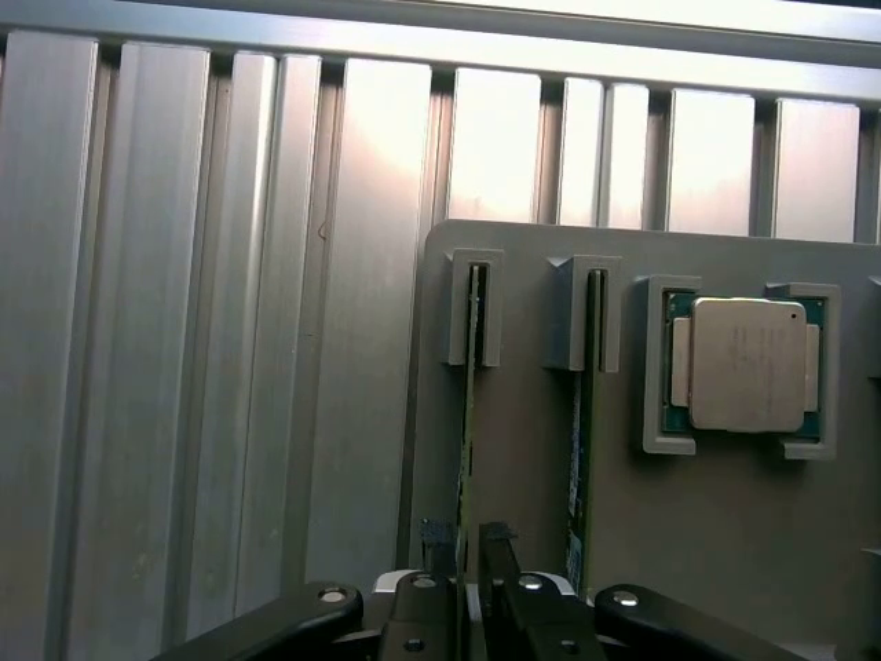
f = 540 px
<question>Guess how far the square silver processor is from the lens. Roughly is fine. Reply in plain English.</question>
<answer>From the look of it, the square silver processor is 7in from the camera.</answer>
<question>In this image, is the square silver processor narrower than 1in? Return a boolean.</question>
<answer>False</answer>
